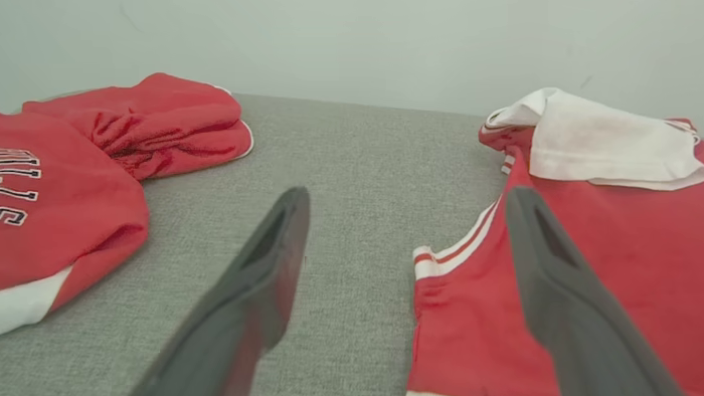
between pixel x=500, y=32 and pixel x=96, y=277 which is further from camera Answer: Pixel x=500, y=32 is deeper.
Does the camera see pixel x=80, y=336 at a greater distance than pixel x=464, y=59? Yes or no? Answer: no
Between pixel x=187, y=206 and pixel x=96, y=277, what's the distance? Answer: Estimated: 2.8 inches.
Distance of pixel x=187, y=206 from the lens? Answer: Its depth is about 11.9 inches.
Pixel x=671, y=246 is how far from the camera? Answer: Roughly 10.3 inches.
How far does pixel x=403, y=74 lie from the point of view of this shot? Answer: About 24.3 inches from the camera.
distance from pixel x=80, y=336 to pixel x=464, y=59? Answer: I get 20.3 inches.
